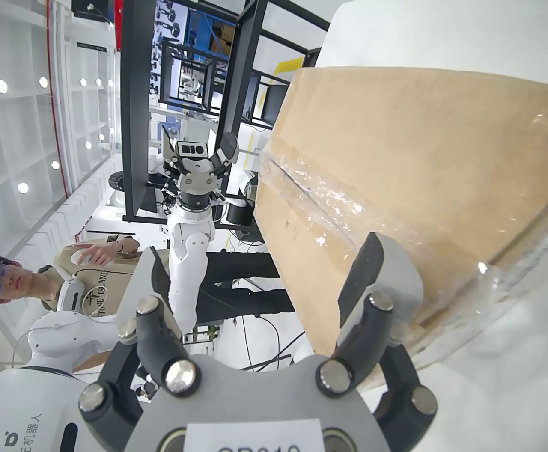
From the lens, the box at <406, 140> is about 4.9 in away.
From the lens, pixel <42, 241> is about 148.5 in away.
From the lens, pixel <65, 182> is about 177.1 in away.
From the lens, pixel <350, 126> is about 6.7 in away.
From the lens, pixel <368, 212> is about 6.0 in away.
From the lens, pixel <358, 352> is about 2.4 in away.
